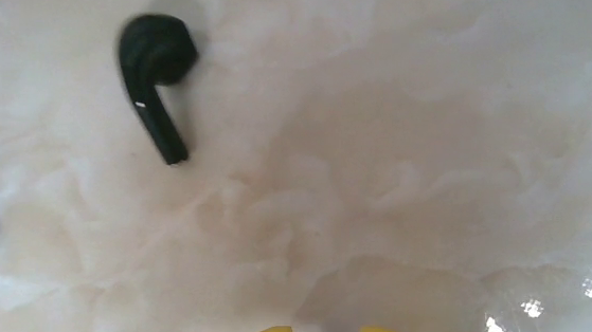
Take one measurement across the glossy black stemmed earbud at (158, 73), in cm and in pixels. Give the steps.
Real span ≈ 2.9 cm
Endpoints: (158, 15), (158, 150)
Span in the image = 150 - 15 = 135 px
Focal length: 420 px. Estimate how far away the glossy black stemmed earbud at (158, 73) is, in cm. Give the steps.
Distance from the camera = focal length · real span / span in the image = 420 · 2.9 / 135 = 9.0 cm
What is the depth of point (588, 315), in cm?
9.4
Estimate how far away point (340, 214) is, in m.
0.097
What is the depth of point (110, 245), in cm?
10.6
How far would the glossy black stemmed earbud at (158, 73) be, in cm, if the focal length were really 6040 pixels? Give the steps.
Distance from the camera = focal length · real span / span in the image = 6040 · 2.9 / 135 = 129.7 cm
